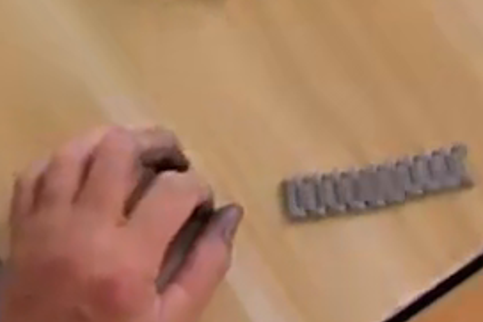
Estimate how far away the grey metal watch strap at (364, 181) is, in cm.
49.2
